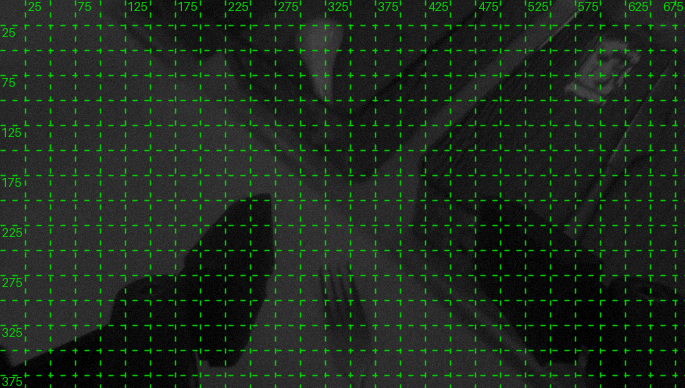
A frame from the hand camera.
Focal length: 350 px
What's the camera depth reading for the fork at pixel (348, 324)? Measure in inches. ~8.3 in.
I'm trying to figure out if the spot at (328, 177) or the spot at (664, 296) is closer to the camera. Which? The spot at (664, 296).
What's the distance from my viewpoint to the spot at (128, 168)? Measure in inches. ~10.9 in.
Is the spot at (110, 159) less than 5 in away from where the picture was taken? No.
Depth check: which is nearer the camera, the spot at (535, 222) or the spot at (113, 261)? The spot at (535, 222).
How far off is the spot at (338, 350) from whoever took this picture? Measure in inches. ~8.0 in.
